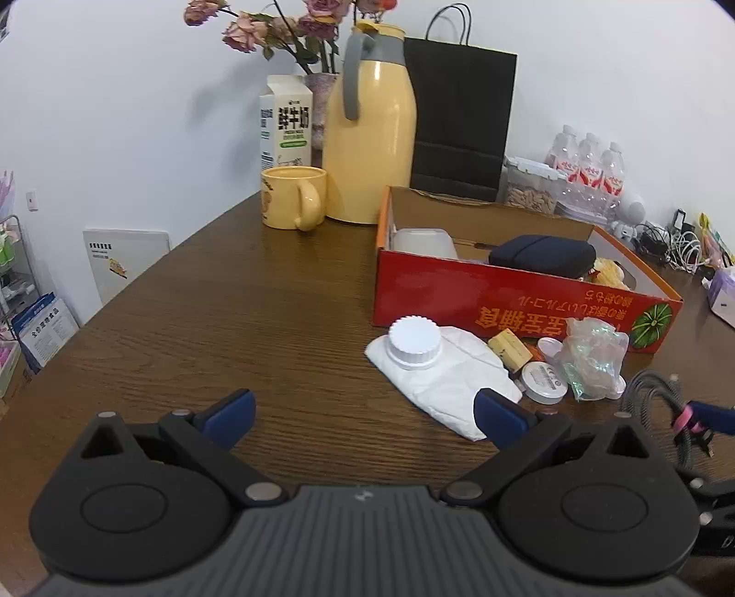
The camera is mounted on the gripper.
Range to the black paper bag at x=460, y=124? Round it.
Its depth is about 53cm.
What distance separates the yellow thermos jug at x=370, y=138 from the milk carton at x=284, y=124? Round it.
I'd say 17cm.
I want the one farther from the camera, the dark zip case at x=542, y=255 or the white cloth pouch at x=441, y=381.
The dark zip case lies farther out.
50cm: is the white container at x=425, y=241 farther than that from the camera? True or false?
false
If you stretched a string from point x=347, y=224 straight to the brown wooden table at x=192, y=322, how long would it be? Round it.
I'd say 29cm.
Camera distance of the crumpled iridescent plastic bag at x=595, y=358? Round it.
It's about 20cm away.
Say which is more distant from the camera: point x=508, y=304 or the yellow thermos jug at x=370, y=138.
It would be the yellow thermos jug at x=370, y=138.
